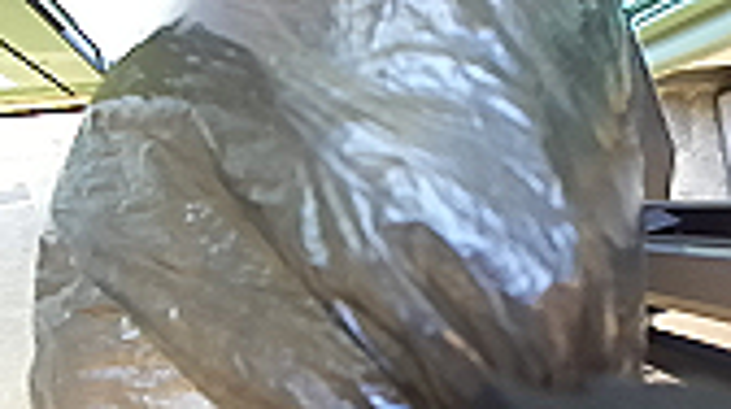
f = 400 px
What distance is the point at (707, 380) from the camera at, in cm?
14.0
